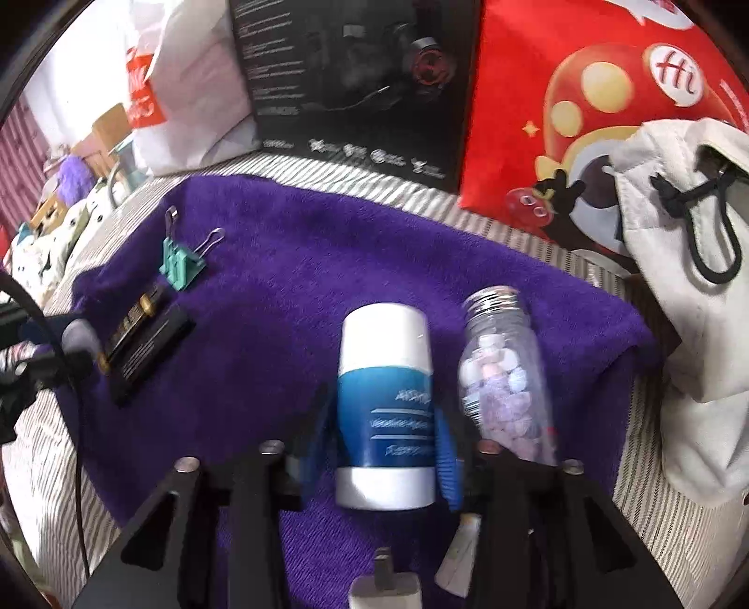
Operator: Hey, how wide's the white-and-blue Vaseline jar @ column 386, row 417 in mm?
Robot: 33 millimetres
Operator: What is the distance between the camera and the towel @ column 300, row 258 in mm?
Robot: 168 millimetres
